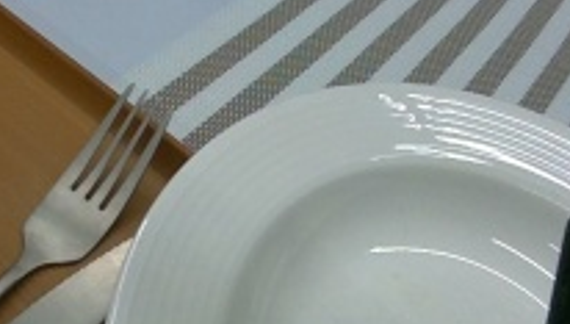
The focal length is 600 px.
Say whether the surface at <9, 242> is located less than 0.43m from the camera that shot this. Yes or no? Answer: yes
Guess how far the fork seen at <92, 189> is from the lens. Answer: It's 0.193m away.
From this vantage point, how far off is the surface at <283, 256>? Answer: About 0.180m.
Work out how far the surface at <300, 270> is from the camera's viewpoint. Answer: I'd say 0.185m.
camera to the surface at <366, 51> distance pls Answer: Around 0.282m.
how far away is the surface at <167, 159> from the camera in this shot Answer: Its depth is about 0.204m.
